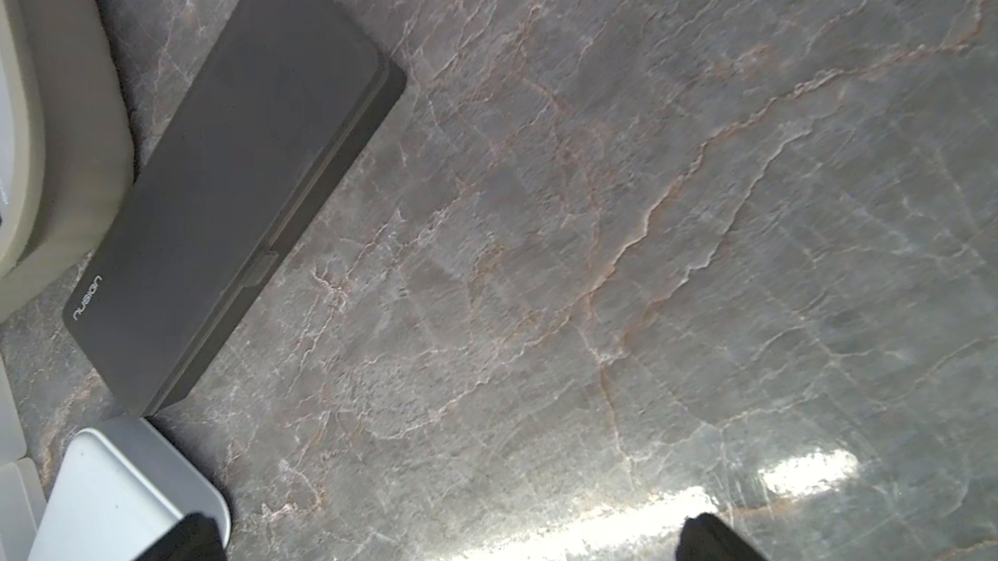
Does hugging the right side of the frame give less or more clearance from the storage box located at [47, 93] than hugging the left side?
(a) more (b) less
a
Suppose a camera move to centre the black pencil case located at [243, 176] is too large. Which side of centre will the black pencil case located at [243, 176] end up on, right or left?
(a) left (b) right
b
